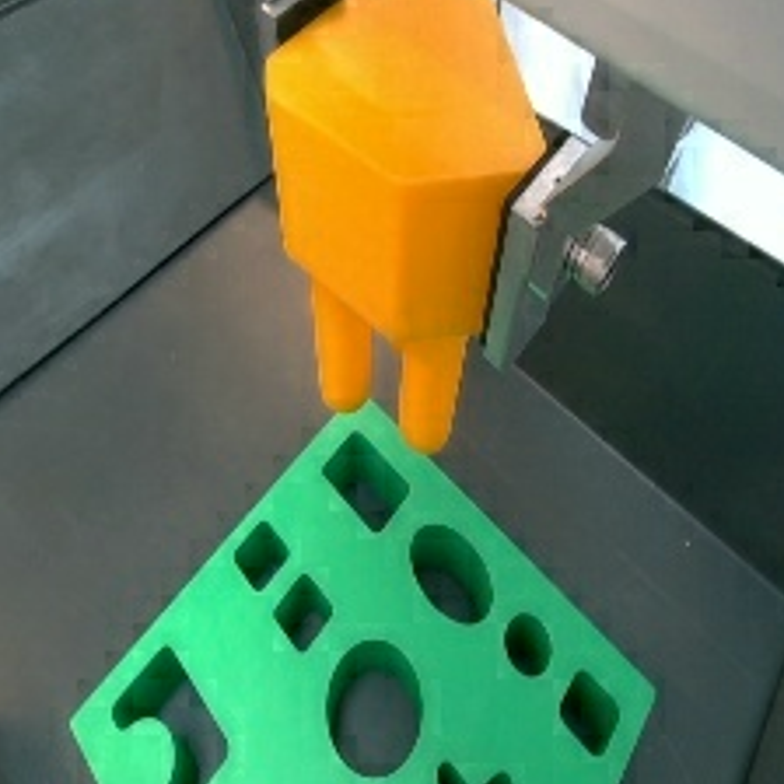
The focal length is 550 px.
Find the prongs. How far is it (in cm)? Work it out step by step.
Location: (425, 379)
Endpoints: (402, 388), (457, 397)
Apparent span = sqrt((457 - 402)^2 + (397 - 388)^2) = 56 px
Real span ≈ 1.7 cm
Distance = focal length * real span / apparent span = 550 * 1.7 / 56 = 16.7 cm
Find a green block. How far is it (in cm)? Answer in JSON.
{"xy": [211, 614], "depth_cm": 32.1}
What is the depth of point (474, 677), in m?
0.30
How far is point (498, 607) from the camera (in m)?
0.32
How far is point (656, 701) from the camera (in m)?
0.34
